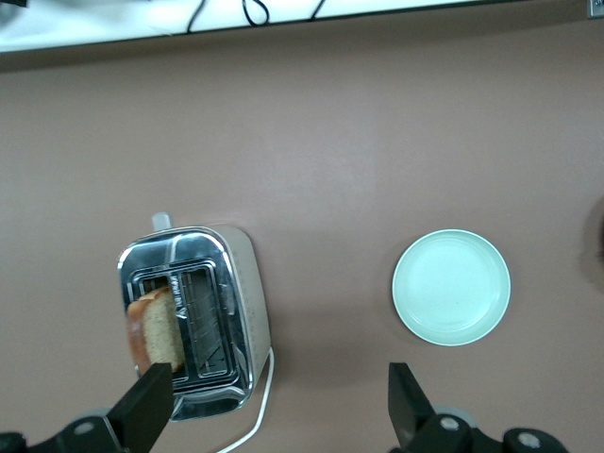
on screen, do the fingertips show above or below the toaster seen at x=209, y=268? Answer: below
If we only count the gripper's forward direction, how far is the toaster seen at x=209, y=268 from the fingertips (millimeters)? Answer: about 305 mm
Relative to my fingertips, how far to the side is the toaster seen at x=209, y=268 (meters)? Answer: 0.114 m left
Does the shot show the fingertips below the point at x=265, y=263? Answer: yes
